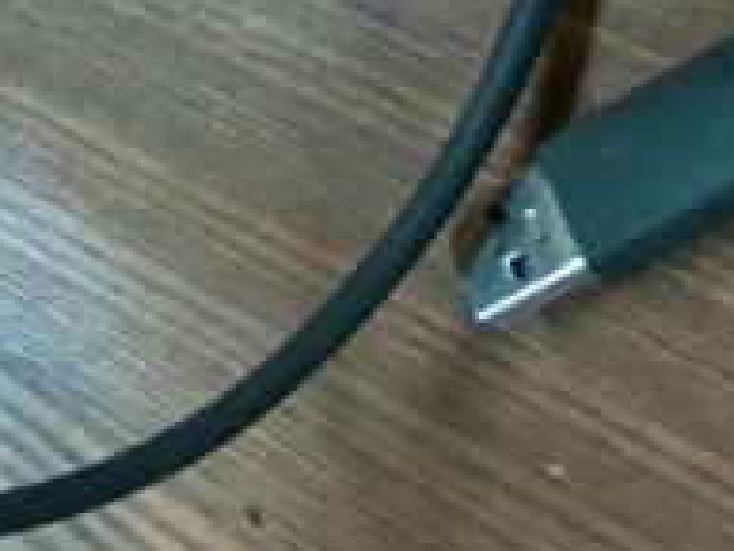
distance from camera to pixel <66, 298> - 0.156m.
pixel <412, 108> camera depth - 0.133m.
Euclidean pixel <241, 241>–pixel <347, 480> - 0.031m.
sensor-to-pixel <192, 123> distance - 0.143m.
